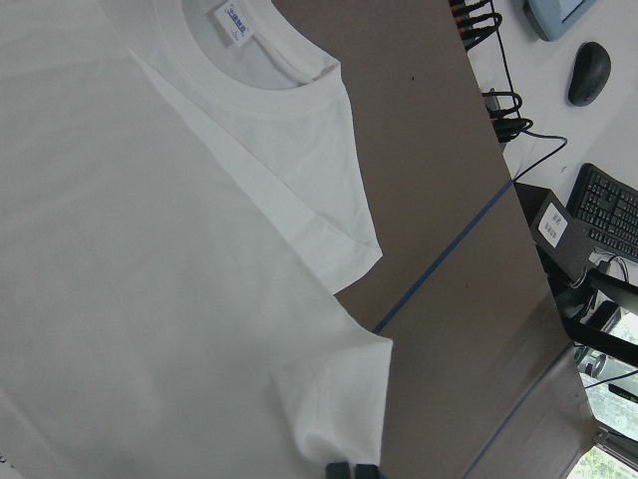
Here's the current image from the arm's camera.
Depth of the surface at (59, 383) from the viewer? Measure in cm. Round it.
24
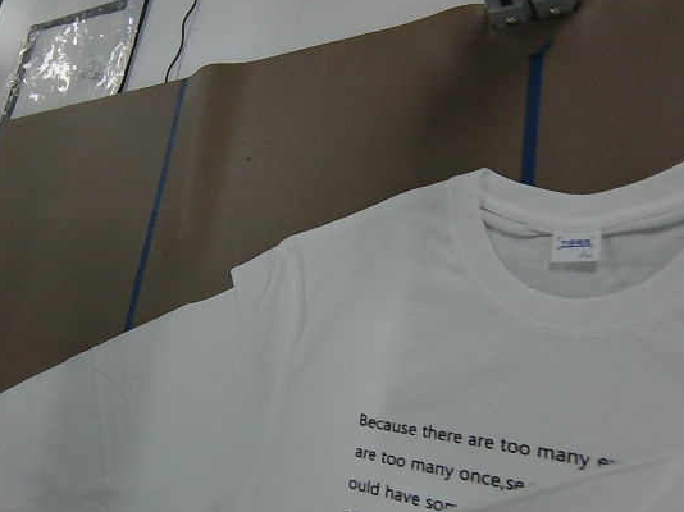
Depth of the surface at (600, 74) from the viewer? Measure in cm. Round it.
43
